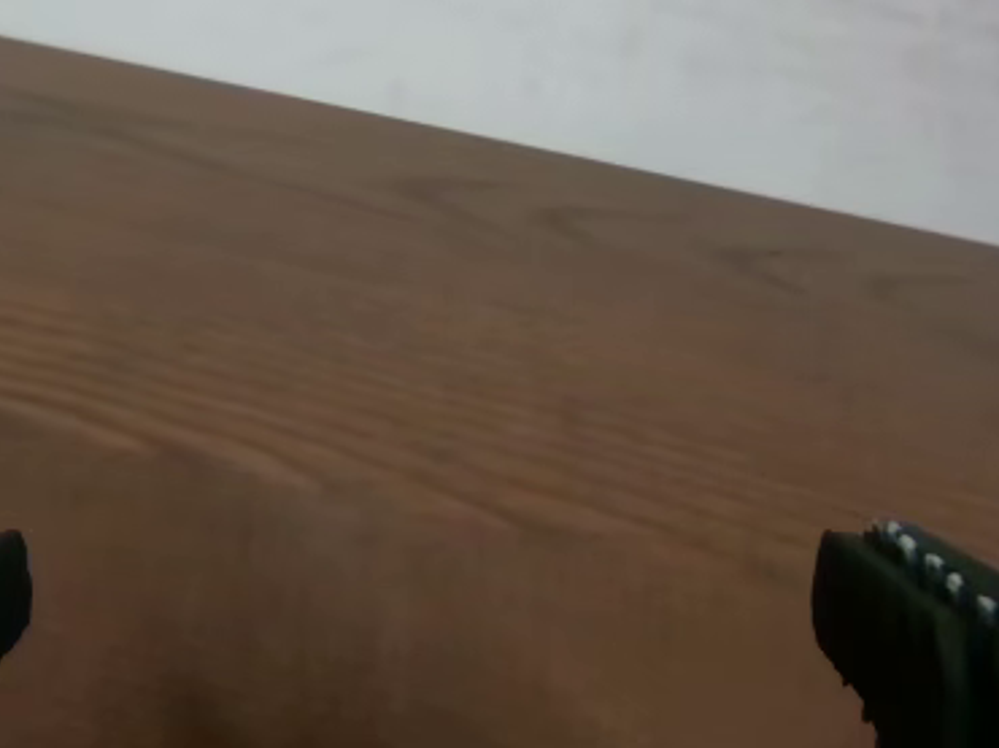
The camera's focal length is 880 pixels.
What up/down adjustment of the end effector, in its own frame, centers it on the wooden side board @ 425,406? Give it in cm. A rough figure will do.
15 cm down.
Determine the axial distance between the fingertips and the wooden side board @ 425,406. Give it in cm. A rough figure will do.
Roughly 25 cm.
